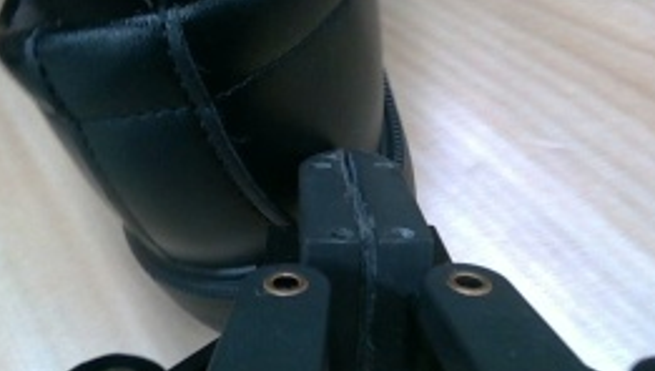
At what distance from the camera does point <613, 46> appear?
17.2cm
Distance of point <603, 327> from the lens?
13.7cm
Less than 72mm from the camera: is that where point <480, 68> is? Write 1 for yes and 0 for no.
0
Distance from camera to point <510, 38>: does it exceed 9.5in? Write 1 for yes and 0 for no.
0
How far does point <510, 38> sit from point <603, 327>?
9.4cm
